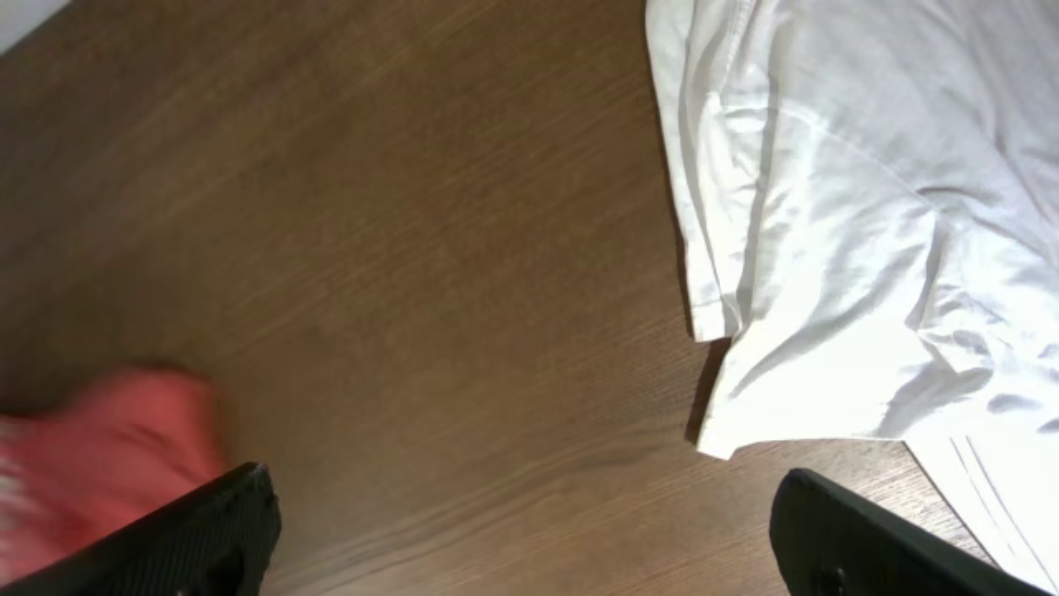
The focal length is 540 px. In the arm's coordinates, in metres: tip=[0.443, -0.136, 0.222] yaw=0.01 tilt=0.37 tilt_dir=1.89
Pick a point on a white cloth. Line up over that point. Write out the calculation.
White cloth: at (862, 123)
Spot straight below the gripper: (571, 324)
Offset right in the picture ≈ 0.154 m
Offset up in the picture ≈ 0.111 m
Picture right, in the arm's axes = (cos(yaw), sin(yaw)) = (cos(0.01), sin(0.01)) = (1.000, 0.010)
Picture up, in the arm's axes = (-sin(yaw), cos(yaw)) = (-0.010, 1.000)
Move = offset right × picture right + offset up × picture up = 0.154 × (1.000, 0.010) + 0.111 × (-0.010, 1.000) = (0.153, 0.113) m
Target = tip + move = (0.443, -0.136) + (0.153, 0.113) = (0.596, -0.023) m
Distance to move = √(0.153² + 0.113²) = 0.190 m
Lined up before the move (within 0.02 m)? 0.190 ≥ 0.02, so no
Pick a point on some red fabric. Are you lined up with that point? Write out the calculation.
Red fabric: at (105, 461)
Spot straight below the gripper: (571, 324)
Offset right in the picture ≈ -0.323 m
Offset up in the picture ≈ -0.103 m
Picture right, in the arm's axes = (cos(yaw), sin(yaw)) = (cos(0.01), sin(0.01)) = (1.000, 0.010)
Picture up, in the arm's axes = (-sin(yaw), cos(yaw)) = (-0.010, 1.000)
Move = offset right × picture right + offset up × picture up = -0.323 × (1.000, 0.010) + (-0.103) × (-0.010, 1.000) = (-0.322, -0.106) m
Target = tip + move = (0.443, -0.136) + (-0.322, -0.106) = (0.121, -0.242) m
Distance to move = √((-0.322)² + (-0.106)²) = 0.339 m
Lined up (within 0.02 m)? 0.339 ≥ 0.02, so no
